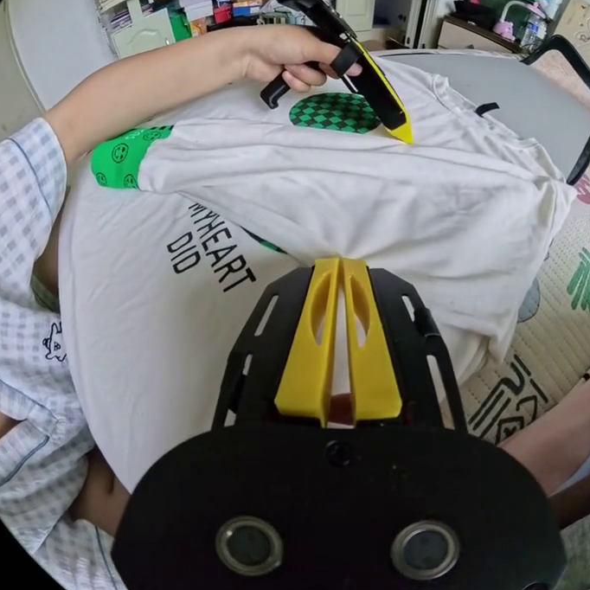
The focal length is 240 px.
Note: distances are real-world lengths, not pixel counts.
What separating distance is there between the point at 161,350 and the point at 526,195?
423 millimetres

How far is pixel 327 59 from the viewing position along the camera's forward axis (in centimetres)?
17.0

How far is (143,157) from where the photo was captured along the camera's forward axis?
24.2 cm

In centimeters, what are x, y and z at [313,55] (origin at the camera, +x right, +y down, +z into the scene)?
(0.6, -24.0, 17.2)

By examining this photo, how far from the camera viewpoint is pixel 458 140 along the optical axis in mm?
236

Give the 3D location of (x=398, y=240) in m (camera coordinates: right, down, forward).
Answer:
(0.087, -0.045, 0.189)

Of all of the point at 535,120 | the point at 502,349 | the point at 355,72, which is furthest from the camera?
the point at 535,120

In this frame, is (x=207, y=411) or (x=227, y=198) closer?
(x=207, y=411)

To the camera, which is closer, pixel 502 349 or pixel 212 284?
pixel 502 349

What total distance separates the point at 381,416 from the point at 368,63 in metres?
0.294

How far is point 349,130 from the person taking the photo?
262 mm

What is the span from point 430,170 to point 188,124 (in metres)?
0.316

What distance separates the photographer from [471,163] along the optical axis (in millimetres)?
215

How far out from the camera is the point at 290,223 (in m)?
0.211

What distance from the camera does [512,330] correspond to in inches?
5.77

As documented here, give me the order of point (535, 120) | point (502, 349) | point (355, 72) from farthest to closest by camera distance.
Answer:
point (535, 120) > point (355, 72) > point (502, 349)

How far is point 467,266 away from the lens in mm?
172

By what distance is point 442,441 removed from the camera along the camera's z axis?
0.044 meters

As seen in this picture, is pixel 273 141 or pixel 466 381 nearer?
pixel 466 381

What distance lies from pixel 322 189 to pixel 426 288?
5.35 inches

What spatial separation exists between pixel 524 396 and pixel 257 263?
0.275 meters

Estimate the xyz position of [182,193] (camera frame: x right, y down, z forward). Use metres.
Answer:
(-0.134, -0.110, 0.253)

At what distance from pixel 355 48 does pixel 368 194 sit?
0.156 m
